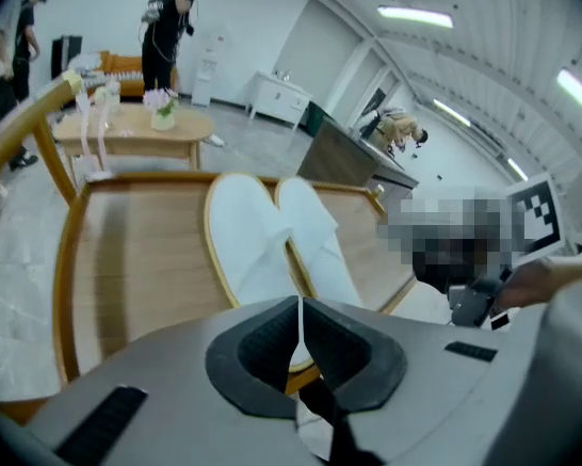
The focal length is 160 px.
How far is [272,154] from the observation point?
184.9cm

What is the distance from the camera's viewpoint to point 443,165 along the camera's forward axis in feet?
11.187

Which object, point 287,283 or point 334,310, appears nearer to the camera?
point 334,310

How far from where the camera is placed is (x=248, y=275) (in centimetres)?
18.5

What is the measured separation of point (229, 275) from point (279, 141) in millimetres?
2502

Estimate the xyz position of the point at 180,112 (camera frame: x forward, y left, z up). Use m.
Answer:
(0.746, 0.708, 0.741)

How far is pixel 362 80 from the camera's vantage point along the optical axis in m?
2.707

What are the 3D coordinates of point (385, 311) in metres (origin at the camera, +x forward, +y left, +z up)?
(0.219, -0.146, -0.127)

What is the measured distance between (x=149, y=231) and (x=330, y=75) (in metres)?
4.207

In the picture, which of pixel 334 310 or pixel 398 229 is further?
pixel 398 229

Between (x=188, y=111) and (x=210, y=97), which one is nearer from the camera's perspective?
(x=188, y=111)

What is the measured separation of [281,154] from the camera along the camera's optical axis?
6.451ft

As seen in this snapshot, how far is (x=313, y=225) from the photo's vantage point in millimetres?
267

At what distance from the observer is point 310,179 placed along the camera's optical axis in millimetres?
974

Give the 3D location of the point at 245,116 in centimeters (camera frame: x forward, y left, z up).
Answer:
(233.9, 80.8, 199.4)

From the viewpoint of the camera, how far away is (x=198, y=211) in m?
0.201

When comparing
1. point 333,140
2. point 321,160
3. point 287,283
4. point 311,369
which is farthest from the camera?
point 321,160

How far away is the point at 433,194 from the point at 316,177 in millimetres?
5230

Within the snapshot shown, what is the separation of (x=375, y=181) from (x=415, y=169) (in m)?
5.330

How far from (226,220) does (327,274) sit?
0.162m

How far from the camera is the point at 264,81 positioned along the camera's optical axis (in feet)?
6.296

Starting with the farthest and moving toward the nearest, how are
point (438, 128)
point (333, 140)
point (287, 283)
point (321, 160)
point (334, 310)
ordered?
1. point (438, 128)
2. point (321, 160)
3. point (333, 140)
4. point (287, 283)
5. point (334, 310)

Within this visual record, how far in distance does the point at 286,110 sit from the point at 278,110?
5.88 inches
